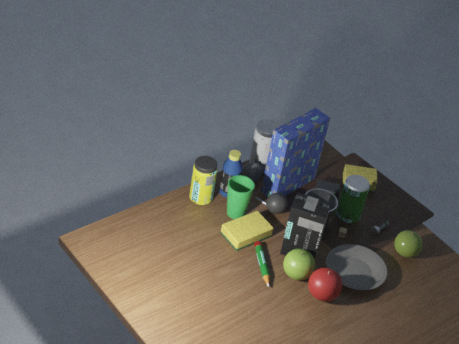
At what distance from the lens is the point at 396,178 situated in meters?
3.80

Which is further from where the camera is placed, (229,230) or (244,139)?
(244,139)

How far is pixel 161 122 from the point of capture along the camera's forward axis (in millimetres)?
3879

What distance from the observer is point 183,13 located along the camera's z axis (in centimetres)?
451.9

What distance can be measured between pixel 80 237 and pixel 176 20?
2.28 m

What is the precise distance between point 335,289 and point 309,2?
2.73m

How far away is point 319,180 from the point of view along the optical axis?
2.61m

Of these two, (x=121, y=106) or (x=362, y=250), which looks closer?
(x=362, y=250)

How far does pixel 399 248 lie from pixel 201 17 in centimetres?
235.1

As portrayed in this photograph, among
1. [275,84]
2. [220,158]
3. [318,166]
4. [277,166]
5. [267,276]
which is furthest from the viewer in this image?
[275,84]

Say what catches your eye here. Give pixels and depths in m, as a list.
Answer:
- jar (203, 180): 2.445 m
- marker (262, 261): 2.358 m

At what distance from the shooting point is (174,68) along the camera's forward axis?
4.17 metres

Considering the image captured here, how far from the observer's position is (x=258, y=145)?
8.459 ft

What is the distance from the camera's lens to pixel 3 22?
426.9 centimetres

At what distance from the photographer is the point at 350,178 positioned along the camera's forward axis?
2.48 meters

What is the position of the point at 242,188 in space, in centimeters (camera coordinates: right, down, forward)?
(3.3, 4.2, 248.3)

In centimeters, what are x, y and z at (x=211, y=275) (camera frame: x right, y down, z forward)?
(-4.3, 25.4, 232.6)

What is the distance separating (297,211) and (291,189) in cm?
28.2
